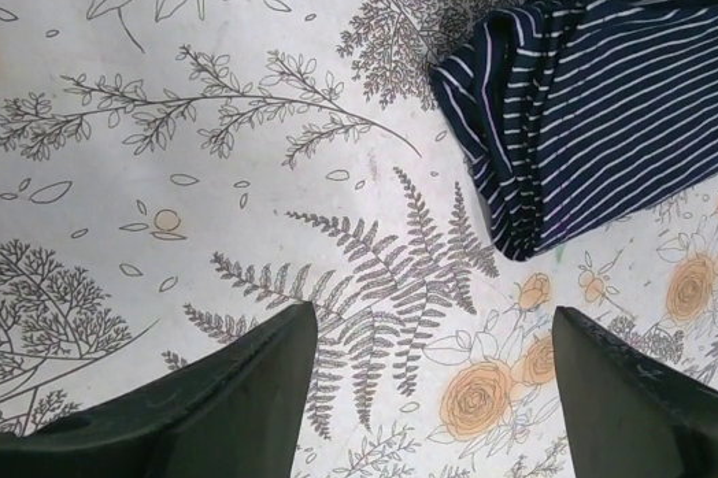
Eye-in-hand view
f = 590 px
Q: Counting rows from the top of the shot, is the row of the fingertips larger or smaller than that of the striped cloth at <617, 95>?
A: Larger
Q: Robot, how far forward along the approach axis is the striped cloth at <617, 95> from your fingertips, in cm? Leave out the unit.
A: 11.7
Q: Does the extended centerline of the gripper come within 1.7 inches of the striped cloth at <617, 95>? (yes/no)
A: No
